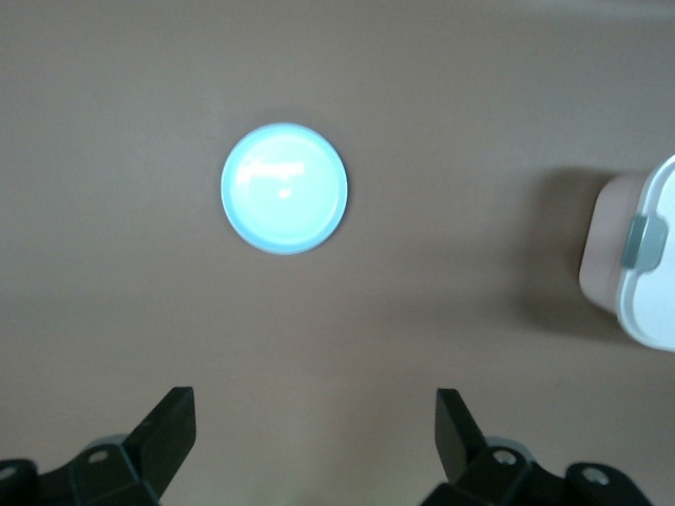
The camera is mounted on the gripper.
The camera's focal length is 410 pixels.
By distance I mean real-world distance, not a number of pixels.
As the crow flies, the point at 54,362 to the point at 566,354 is 32.4 inches.
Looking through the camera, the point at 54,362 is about 25.9 inches away.
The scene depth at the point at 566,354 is 25.3 inches.
